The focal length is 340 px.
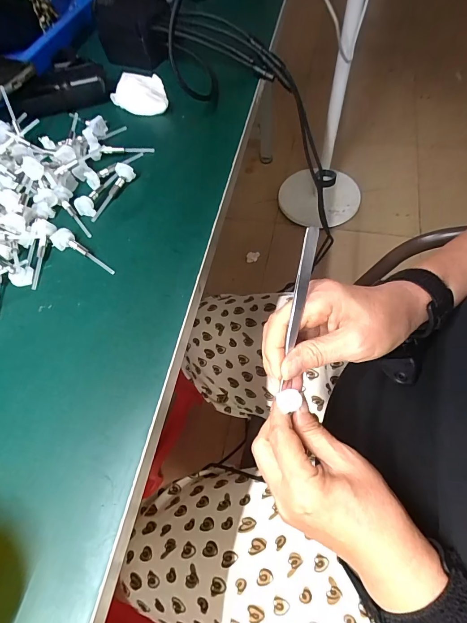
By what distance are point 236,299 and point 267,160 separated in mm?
830

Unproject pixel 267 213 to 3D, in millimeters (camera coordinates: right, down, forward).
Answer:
(113, -323, 1116)

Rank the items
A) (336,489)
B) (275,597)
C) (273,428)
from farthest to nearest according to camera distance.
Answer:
1. (275,597)
2. (273,428)
3. (336,489)

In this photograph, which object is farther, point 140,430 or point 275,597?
point 275,597

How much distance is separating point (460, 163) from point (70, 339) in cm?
143.8

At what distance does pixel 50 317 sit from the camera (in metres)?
0.275

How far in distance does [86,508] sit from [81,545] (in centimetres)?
1.9

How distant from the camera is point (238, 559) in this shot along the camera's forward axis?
0.370 metres

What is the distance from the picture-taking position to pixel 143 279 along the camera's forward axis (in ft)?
0.933

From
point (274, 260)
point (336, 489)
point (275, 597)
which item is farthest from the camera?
point (274, 260)

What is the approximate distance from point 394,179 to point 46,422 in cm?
129.6

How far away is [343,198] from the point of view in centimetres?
109.0

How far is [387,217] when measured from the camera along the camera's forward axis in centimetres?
113.4

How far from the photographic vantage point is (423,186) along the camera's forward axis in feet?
3.887

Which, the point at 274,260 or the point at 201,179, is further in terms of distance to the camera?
the point at 274,260

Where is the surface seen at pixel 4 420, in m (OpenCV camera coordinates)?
(-0.160, 0.076, 0.237)

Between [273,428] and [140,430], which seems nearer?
[140,430]

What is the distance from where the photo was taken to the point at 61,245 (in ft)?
0.993

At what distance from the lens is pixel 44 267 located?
30.1cm

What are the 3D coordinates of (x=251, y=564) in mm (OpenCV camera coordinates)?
(19, 272, 364)

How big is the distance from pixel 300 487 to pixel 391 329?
0.126m

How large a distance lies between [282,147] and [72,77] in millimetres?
1112

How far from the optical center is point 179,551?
397 mm
